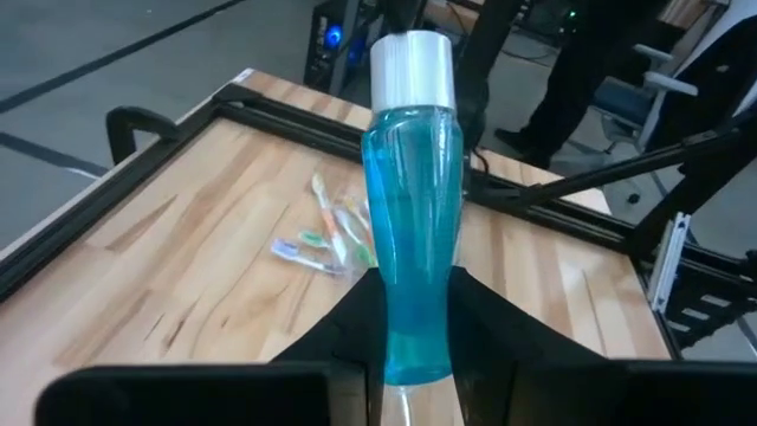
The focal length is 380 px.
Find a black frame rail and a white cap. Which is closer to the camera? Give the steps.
Black frame rail: pixel (718, 272), depth ≈ 63.5 cm
White cap: pixel (411, 55), depth ≈ 9.2 cm
Depths: 9.2 < 63.5
Closer to the camera: white cap
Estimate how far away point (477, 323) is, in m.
0.078
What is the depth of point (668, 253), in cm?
56.9
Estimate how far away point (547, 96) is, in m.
2.158
